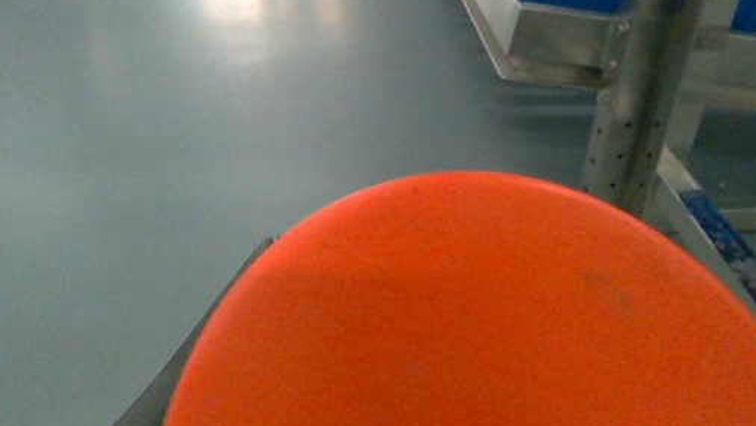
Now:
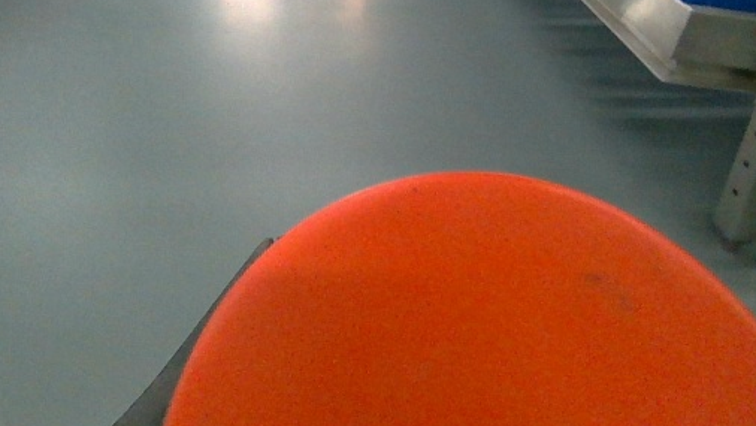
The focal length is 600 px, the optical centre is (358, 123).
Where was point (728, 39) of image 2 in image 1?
[561, 36]
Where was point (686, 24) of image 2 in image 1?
[517, 22]
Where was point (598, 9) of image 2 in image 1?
[471, 7]
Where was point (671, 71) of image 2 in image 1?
[515, 68]
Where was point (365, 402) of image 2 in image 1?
on the gripper
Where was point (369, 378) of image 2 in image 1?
on the gripper
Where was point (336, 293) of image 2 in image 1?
on the gripper
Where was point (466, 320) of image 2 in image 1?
on the gripper
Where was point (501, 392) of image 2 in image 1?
on the gripper
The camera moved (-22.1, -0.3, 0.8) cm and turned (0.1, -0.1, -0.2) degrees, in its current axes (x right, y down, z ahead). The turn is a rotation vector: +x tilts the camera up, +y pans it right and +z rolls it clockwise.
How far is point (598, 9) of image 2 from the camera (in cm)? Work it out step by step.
Match in image 1: (471, 7)
Lens distortion: small
Without the rotation = (471, 7) rotated by (-0.1, 0.1, 0.2) degrees = (472, 8)
Parallax in x = 472 − 598 = -126 px
Pixels from centre = 472 − 358 = 114 px
Depth = (focal length × move right − pixels from centre × move ahead) ÷ parallax = (600 × (-22.1) − 114 × 0.8) ÷ (-126) = (-13260 − 91.2) ÷ (-126) = -13351.2 ÷ (-126) = 106.0 cm
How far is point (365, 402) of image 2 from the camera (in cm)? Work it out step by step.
Match in image 1: it moves with the camera, so can't triangulate
Depth ≈ 7.0 cm
